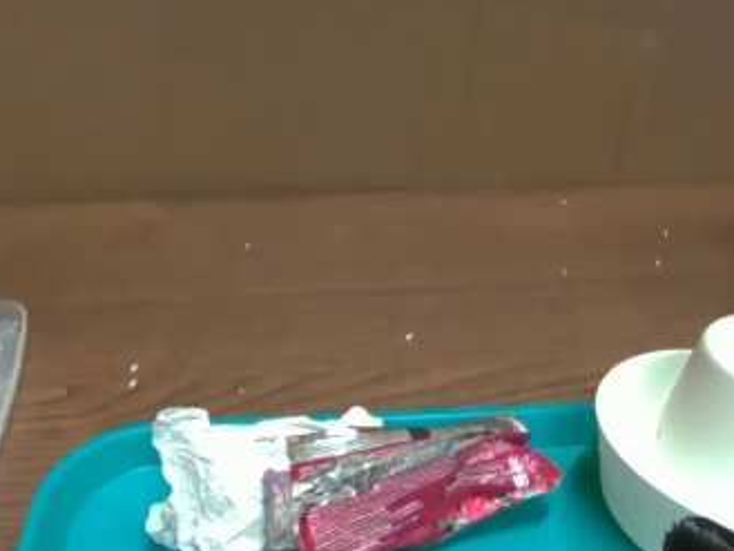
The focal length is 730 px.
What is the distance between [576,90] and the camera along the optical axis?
2.004 ft

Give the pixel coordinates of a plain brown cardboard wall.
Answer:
(271,21)

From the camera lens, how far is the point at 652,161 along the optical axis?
0.656m

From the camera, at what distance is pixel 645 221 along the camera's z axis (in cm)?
58.7

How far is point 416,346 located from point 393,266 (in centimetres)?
9.7

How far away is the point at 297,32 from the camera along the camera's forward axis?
548mm

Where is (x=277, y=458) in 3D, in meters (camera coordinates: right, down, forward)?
(-0.035, 0.071, 0.278)

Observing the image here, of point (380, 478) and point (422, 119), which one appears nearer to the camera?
point (380, 478)

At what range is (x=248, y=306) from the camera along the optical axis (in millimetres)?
456

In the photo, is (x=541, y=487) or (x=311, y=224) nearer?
(x=541, y=487)

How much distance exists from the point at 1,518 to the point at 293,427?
5.31 inches

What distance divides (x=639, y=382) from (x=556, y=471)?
0.055m

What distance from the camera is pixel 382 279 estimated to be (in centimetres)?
49.0

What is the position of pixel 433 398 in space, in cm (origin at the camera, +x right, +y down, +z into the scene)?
(3.5, 6.5, 38.5)

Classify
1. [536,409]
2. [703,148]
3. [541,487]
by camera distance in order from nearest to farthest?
[541,487] → [536,409] → [703,148]

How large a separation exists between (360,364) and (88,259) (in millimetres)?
222

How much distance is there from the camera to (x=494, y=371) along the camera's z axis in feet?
1.335

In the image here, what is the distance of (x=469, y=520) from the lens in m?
0.294
